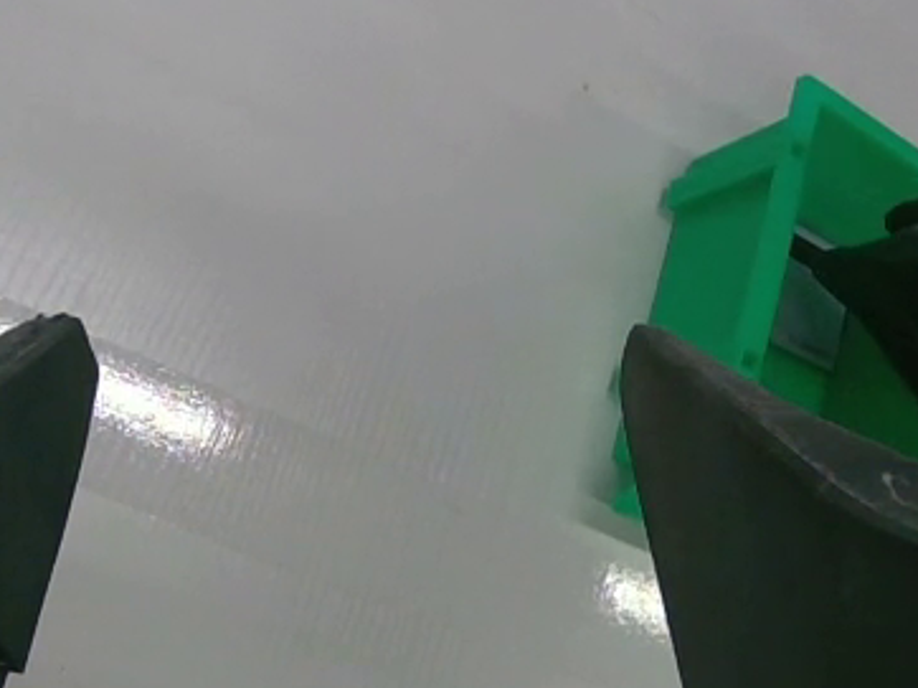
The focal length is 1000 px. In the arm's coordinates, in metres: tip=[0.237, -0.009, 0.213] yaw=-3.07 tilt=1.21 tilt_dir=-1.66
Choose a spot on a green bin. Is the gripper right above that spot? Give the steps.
Green bin: pixel (833, 140)
Going straight down, the gripper lands at: (136, 434)
Offset right in the picture ≈ 0.260 m
Offset up in the picture ≈ 0.124 m
Picture right, in the arm's axes = (cos(yaw), sin(yaw)) = (cos(-3.07), sin(-3.07)) = (-0.997, -0.072)
Picture up, in the arm's axes = (-sin(yaw), cos(yaw)) = (0.072, -0.997)
Move = offset right × picture right + offset up × picture up = 0.260 × (-0.997, -0.072) + 0.124 × (0.072, -0.997) = (-0.250, -0.142) m
Target = tip + move = (0.237, -0.009) + (-0.250, -0.142) = (-0.013, -0.151) m
Length of the move = √((-0.250)² + (-0.142)²) = 0.288 m
Lined up (within 0.02 m)? 0.288 ≥ 0.02, so no
